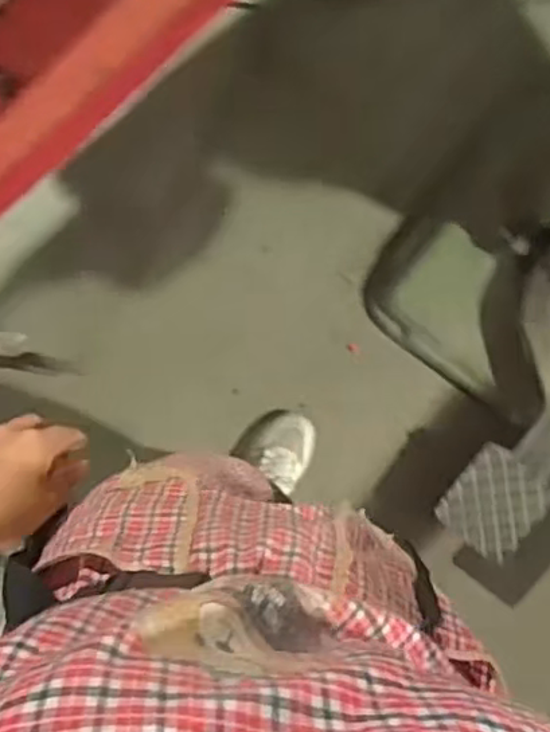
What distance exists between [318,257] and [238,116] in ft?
0.89

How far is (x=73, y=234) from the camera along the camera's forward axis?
4.447ft

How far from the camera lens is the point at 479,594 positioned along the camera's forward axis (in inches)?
54.48

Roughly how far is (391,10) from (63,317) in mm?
778

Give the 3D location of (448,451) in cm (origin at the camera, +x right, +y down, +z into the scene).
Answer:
(30.6, 15.4, 140.7)

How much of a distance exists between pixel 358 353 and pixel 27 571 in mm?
993

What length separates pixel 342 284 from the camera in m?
1.41

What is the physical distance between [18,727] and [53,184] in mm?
1199

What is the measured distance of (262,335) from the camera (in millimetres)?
1427

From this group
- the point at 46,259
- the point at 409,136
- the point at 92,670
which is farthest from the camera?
the point at 409,136

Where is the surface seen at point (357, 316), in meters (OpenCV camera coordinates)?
(0.144, -0.085, 1.405)

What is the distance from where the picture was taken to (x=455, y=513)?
128.6cm

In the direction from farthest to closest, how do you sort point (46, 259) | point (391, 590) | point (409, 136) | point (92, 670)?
1. point (409, 136)
2. point (46, 259)
3. point (391, 590)
4. point (92, 670)

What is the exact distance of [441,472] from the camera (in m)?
1.41

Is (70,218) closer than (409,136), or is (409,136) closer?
(70,218)

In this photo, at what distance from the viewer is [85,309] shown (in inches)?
53.82

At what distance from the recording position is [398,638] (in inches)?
15.33

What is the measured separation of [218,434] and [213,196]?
1.362ft

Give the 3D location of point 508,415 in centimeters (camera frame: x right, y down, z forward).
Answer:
(40.5, 8.8, 138.1)

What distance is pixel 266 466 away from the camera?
4.383 ft

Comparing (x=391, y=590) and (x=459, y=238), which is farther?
(x=459, y=238)

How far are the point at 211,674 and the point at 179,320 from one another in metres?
1.18

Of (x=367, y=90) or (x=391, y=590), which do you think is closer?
(x=391, y=590)
